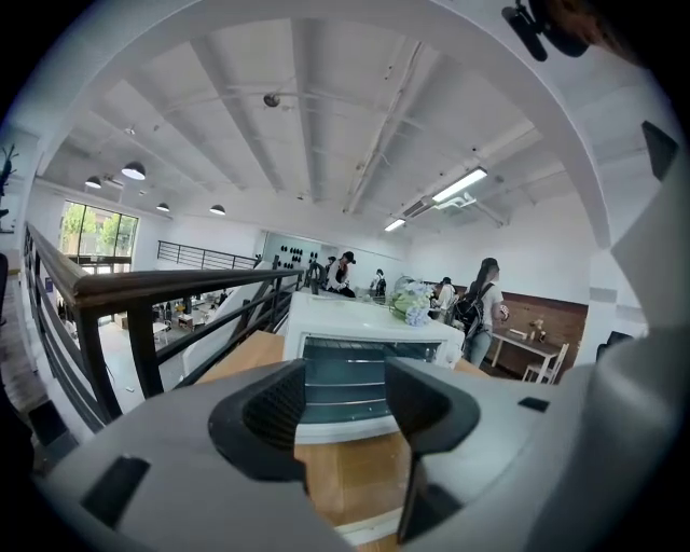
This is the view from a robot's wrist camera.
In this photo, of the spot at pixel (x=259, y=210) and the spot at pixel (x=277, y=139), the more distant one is the spot at pixel (x=259, y=210).
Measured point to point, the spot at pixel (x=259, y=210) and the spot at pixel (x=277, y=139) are 307 cm apart.
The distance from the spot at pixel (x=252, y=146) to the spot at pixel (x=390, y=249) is 534 cm.
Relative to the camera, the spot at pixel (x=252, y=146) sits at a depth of 301 cm.
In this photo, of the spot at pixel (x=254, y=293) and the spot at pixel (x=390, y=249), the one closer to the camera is the spot at pixel (x=254, y=293).
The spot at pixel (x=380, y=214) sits 571 cm from the camera.
